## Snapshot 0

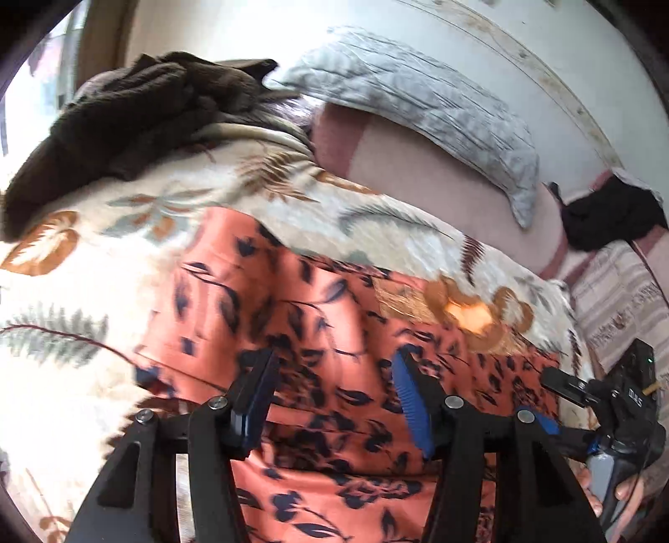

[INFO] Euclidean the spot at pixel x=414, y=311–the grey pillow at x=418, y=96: 14 in
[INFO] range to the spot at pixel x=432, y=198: 20 in
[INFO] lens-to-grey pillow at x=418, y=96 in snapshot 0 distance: 13 in
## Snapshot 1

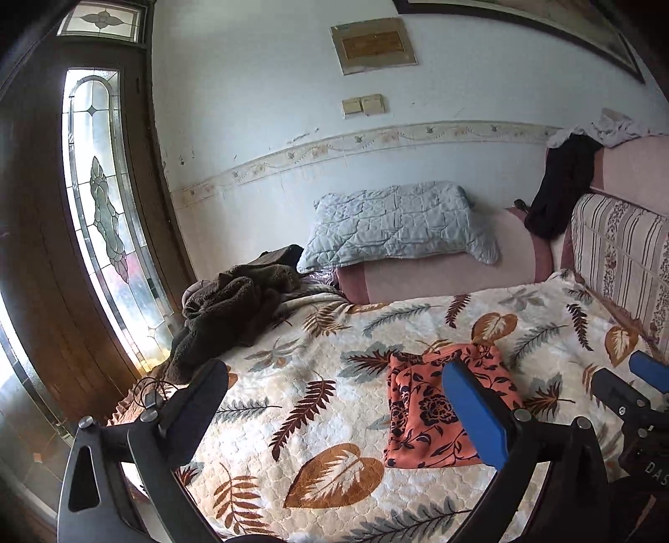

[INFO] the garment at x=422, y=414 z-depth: 13 in
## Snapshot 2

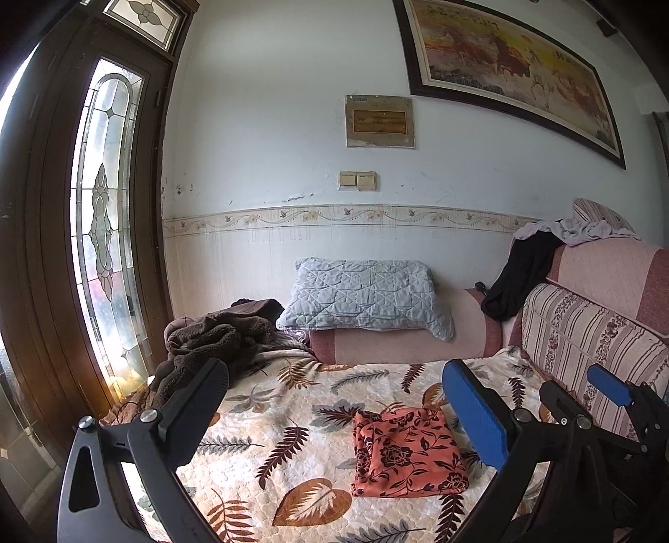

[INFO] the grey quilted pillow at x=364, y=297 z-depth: 36 in
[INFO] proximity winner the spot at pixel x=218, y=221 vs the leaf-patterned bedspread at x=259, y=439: The leaf-patterned bedspread at x=259, y=439
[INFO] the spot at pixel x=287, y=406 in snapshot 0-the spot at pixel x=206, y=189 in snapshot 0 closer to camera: The spot at pixel x=287, y=406 in snapshot 0
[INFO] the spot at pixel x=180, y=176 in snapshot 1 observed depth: 45 in
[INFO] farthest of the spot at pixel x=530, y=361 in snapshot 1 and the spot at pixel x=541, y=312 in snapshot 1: The spot at pixel x=541, y=312 in snapshot 1
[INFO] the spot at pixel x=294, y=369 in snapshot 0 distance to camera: 7 in
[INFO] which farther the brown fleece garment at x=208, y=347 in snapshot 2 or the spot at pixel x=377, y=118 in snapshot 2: The spot at pixel x=377, y=118 in snapshot 2
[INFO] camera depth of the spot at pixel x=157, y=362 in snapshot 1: 38 in
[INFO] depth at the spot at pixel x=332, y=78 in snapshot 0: 13 in
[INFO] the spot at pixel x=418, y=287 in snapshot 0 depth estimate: 12 in
